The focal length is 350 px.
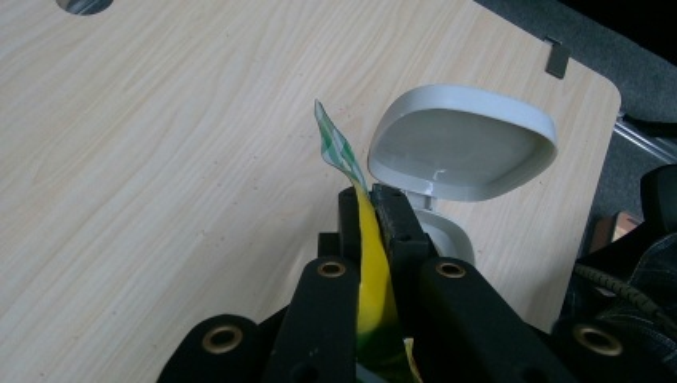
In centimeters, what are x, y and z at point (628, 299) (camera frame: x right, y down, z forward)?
(19.3, 7.2, 23.0)

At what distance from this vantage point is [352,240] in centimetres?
8.8

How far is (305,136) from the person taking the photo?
30.9cm

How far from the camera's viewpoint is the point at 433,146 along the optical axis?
0.543 ft

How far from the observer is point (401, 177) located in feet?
0.631

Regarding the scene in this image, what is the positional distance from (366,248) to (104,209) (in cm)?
25.7

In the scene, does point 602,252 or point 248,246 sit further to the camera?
point 602,252

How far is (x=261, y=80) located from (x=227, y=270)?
173mm

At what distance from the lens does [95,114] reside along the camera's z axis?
0.938 ft

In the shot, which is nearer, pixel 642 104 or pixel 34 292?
pixel 34 292

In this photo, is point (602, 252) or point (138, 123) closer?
point (138, 123)

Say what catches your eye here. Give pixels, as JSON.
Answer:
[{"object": "yellow film", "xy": [372, 272]}]

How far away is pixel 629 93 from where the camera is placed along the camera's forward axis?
1.258 metres

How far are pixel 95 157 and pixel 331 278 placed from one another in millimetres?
286

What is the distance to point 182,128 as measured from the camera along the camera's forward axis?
29.4cm

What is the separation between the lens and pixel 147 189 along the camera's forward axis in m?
0.274

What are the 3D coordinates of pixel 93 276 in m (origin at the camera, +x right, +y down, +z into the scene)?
(-0.178, 0.062, 0.249)

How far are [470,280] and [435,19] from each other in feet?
1.241
